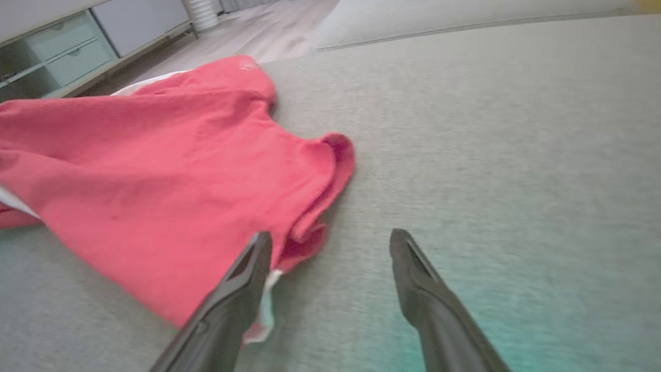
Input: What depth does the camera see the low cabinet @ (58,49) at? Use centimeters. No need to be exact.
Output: 168 centimeters
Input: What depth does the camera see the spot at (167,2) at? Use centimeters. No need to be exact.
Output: 244 centimeters
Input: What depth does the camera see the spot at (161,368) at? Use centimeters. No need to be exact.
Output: 6 centimeters
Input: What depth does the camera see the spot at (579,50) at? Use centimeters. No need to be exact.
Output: 23 centimeters
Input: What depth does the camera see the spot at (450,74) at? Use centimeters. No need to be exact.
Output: 23 centimeters
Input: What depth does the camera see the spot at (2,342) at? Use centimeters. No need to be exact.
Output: 14 centimeters
